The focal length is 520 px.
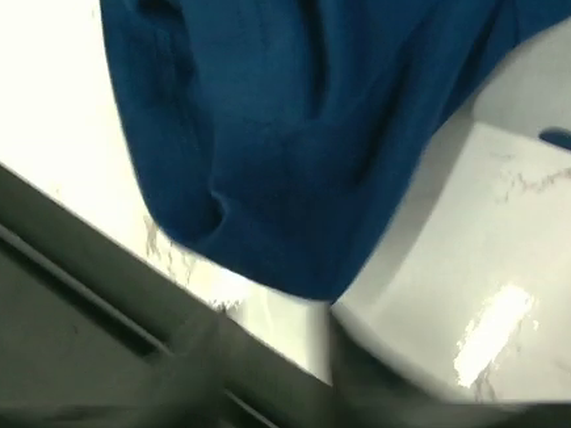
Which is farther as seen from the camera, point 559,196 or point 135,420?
point 559,196

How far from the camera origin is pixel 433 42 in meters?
0.161

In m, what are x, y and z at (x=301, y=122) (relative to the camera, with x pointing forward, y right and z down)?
(0.161, 0.005, -0.028)

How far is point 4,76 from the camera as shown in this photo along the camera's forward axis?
0.243 m

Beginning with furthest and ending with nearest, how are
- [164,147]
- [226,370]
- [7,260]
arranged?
[7,260], [226,370], [164,147]

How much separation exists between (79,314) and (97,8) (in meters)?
0.136

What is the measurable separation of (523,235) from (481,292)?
0.079 feet

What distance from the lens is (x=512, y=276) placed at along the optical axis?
0.178 m

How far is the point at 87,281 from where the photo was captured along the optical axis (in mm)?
225

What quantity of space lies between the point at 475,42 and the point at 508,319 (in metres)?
0.093

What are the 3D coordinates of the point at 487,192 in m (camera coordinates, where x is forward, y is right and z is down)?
(0.181, 0.071, -0.008)

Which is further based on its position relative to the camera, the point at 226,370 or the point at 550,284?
the point at 226,370

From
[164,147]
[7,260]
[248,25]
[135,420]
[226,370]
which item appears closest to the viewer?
[135,420]

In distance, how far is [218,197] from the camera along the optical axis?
0.173 metres

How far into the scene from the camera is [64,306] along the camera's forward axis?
22.6 centimetres

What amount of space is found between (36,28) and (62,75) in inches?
1.09

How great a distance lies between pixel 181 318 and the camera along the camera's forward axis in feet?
0.694

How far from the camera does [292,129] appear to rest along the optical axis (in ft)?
0.530

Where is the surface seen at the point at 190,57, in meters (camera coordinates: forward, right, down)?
(0.169, -0.031, -0.051)

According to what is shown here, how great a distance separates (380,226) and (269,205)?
0.037 metres

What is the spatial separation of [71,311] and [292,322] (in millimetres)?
101

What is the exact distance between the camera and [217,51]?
162 millimetres
